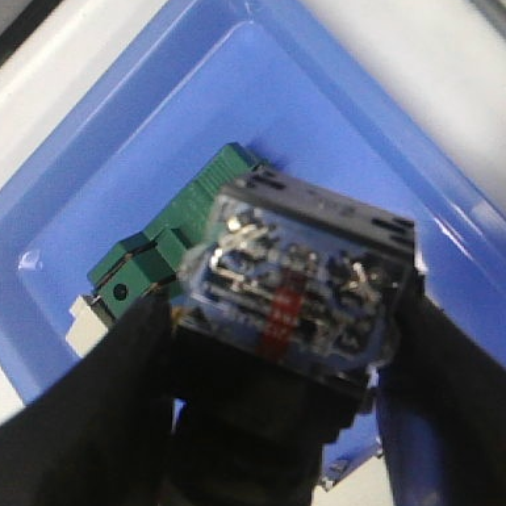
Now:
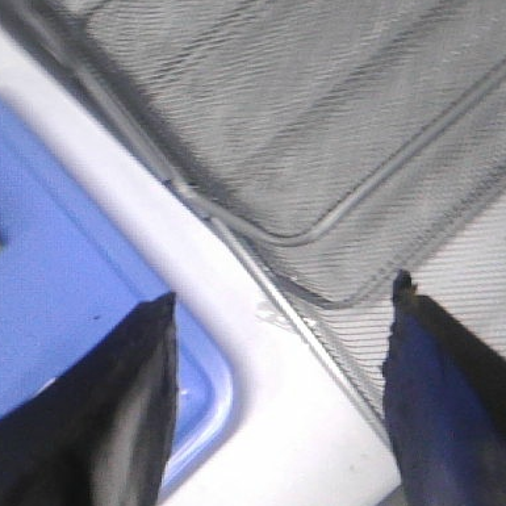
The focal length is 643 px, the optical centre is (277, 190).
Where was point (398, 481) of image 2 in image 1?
out of view
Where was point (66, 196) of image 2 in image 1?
[399, 144]
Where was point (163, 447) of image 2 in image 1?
on the gripper
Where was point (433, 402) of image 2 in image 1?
on the gripper
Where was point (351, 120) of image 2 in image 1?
out of view
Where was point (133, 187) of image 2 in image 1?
[482, 119]
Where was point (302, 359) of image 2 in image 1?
out of view
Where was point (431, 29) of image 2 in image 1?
out of view
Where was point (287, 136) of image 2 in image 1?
out of view
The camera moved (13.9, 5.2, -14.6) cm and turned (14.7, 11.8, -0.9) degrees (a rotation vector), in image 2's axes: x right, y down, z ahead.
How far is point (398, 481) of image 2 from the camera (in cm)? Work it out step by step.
Match in image 1: out of view, so can't triangulate
Estimated depth ≈ 39.5 cm
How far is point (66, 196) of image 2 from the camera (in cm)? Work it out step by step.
Match in image 1: (399, 144)
Lens distortion: small
Without the rotation = (399, 144) rotated by (-14.7, -11.8, 0.9) degrees = (265, 311)
Shift in x = 265 - 66 = 199 px
Pixels from centre = 265 - 277 = -12 px
Depth = (focal length · move right - pixels from centre · move ahead) / shift = (643 · 13.9 - (-12) · (-14.6)) / 199 = (8937.7 - 175.2) / 199 = 8762.5 / 199 = 44.0 cm
